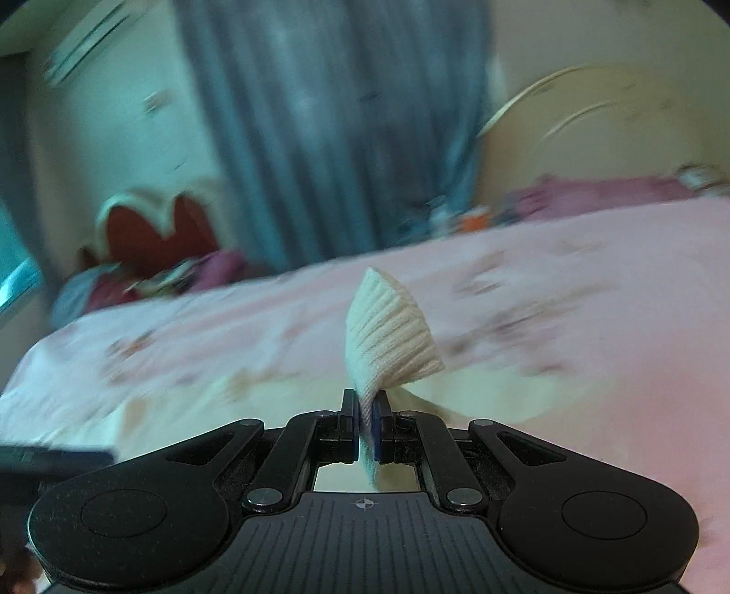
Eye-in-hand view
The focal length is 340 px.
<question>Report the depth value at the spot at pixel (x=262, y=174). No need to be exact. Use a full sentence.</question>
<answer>The spot at pixel (x=262, y=174) is at a depth of 57 inches.</answer>
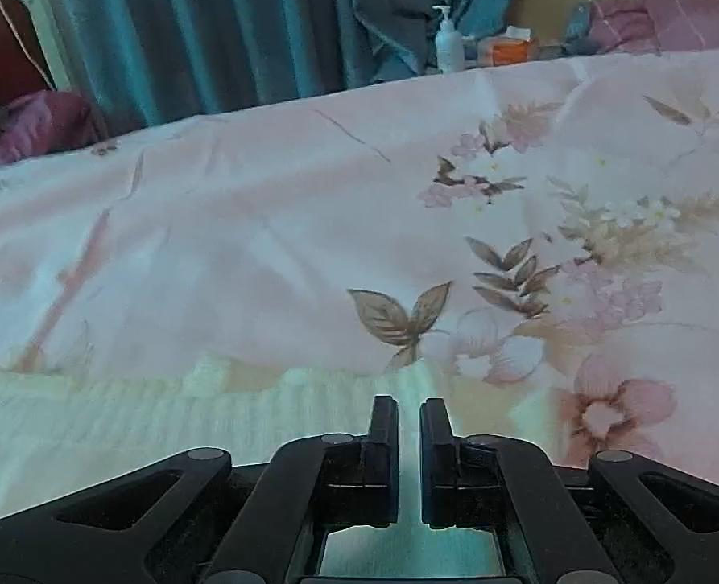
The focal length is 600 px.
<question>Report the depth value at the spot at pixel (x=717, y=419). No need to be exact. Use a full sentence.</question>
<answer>The spot at pixel (x=717, y=419) is at a depth of 7 inches.</answer>
